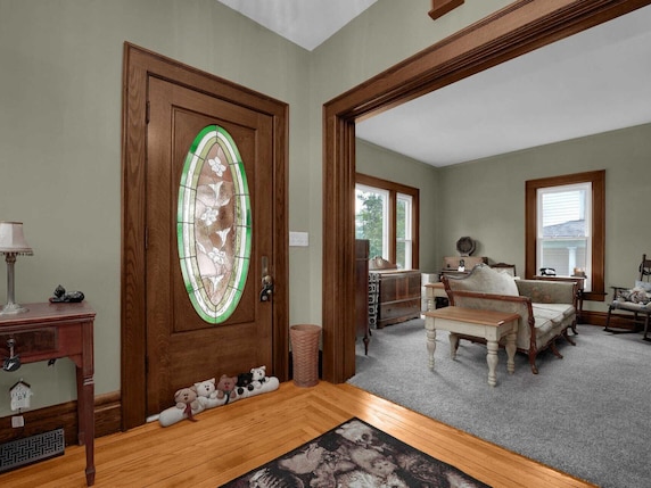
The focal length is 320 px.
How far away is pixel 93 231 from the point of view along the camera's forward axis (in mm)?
1861

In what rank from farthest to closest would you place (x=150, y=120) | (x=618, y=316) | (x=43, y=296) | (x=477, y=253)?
(x=477, y=253) > (x=618, y=316) > (x=150, y=120) > (x=43, y=296)

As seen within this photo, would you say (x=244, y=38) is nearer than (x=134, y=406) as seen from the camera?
No

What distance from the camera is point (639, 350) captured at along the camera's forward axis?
384 centimetres

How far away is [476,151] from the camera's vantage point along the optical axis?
604 cm

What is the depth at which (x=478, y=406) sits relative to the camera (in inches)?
93.1

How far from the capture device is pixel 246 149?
2516 millimetres

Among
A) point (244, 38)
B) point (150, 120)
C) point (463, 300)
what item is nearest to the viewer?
point (150, 120)

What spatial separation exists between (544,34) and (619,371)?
3195mm

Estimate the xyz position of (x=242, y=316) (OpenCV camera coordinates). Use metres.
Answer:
(-0.65, 0.57, 2.49)

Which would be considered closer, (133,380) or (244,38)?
(133,380)

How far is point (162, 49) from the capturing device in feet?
6.88

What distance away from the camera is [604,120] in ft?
15.3

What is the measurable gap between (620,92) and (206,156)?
185 inches

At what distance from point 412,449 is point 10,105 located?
2.85 m

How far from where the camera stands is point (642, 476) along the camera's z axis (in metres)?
1.66

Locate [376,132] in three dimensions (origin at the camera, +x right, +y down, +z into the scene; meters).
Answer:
(0.78, -1.73, 5.00)

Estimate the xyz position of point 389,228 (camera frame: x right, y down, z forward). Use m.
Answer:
(1.17, -0.29, 5.93)

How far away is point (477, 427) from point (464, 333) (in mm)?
999

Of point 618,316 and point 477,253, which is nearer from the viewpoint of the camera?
point 618,316

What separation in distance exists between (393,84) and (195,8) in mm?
1511

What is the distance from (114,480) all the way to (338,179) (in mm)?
2369

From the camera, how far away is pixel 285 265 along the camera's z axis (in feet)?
8.90
